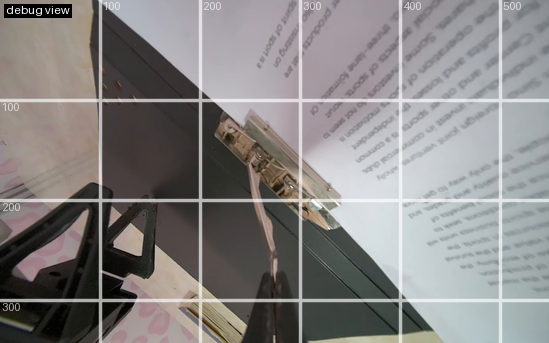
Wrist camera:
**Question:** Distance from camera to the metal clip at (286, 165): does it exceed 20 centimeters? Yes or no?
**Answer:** no

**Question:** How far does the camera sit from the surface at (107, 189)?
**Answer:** 13.5 centimeters

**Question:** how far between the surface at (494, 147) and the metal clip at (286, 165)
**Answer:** 8.8 centimeters

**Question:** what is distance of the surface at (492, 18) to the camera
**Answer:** 6.0 centimeters

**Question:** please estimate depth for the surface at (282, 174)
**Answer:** 12.7 centimeters

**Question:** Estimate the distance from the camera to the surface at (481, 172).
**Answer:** 8.2 centimeters

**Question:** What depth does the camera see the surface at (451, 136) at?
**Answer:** 8.0 centimeters

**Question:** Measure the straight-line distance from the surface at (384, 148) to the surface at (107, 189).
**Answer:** 16.9 centimeters

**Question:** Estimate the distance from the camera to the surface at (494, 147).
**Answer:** 7.6 centimeters

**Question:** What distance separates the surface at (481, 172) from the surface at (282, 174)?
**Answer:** 9.0 centimeters

